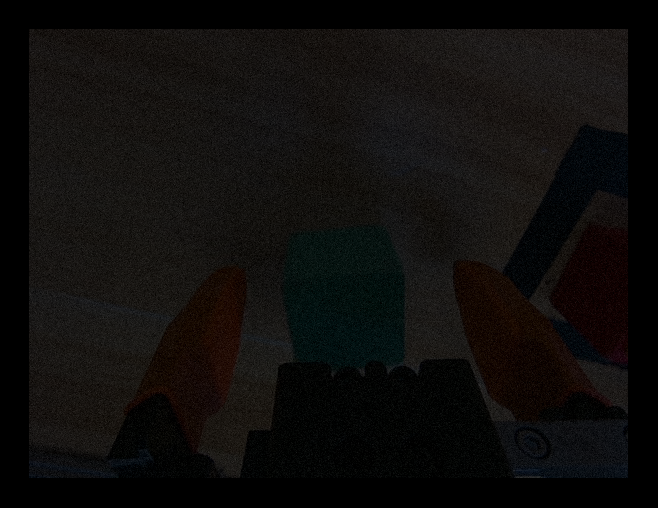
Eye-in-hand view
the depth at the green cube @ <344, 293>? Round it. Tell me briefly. 5 inches from the camera.
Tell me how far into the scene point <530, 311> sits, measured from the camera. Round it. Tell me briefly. Estimated at 4 inches.
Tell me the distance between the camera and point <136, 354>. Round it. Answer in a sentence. The depth is 7 inches.
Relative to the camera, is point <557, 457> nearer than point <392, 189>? Yes
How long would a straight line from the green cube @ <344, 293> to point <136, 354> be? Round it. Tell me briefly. Close to 5 inches.
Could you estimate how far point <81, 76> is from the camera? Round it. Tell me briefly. Maybe 5 inches.
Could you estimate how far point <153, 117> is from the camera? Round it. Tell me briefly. Somewhere near 5 inches.
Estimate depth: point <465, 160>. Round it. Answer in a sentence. The depth is 6 inches.
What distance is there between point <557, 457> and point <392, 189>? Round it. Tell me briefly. ~4 inches
